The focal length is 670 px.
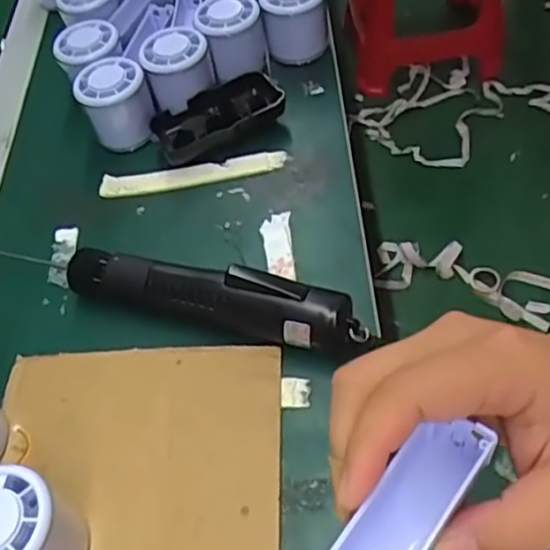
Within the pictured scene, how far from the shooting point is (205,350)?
1.393ft

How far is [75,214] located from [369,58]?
3.576 ft

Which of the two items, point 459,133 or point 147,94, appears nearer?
point 147,94

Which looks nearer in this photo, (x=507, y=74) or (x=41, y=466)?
(x=41, y=466)

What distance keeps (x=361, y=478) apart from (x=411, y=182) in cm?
131.9

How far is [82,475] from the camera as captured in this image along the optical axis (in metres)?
0.39

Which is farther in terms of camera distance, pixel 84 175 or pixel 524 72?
pixel 524 72

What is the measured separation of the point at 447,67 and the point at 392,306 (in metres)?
0.61

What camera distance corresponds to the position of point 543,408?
0.23m

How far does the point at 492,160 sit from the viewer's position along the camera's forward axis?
1.47m

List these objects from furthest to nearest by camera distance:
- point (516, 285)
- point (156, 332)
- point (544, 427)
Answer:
point (516, 285)
point (156, 332)
point (544, 427)

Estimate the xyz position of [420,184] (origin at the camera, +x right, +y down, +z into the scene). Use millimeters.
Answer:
(324, -202, 1488)

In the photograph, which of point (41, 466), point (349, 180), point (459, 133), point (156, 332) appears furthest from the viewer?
point (459, 133)

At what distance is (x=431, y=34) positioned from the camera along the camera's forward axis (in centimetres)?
148.8

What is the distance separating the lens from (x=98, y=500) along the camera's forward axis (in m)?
0.38

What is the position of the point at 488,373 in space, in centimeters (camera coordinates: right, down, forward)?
(7.3, 3.4, 23.1)

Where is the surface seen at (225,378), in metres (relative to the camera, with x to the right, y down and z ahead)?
(-0.031, 0.064, 0.414)

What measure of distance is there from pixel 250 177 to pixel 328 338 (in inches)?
6.45

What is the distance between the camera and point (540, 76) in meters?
1.57

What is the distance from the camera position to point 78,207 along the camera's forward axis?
20.17 inches

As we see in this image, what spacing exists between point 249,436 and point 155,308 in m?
0.11

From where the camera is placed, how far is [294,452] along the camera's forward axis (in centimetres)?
39.1

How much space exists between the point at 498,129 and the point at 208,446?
1296mm
